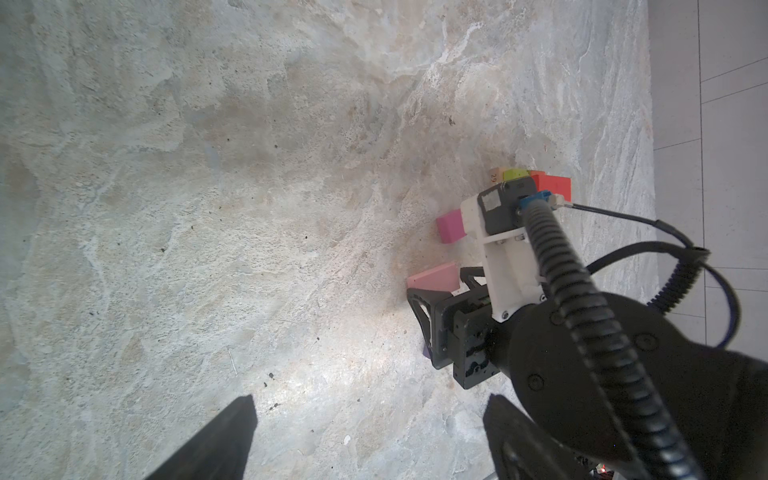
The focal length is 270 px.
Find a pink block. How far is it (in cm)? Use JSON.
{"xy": [449, 222], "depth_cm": 30.4}
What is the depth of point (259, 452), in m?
0.24
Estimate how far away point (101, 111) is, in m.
0.19
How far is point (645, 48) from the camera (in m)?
0.51
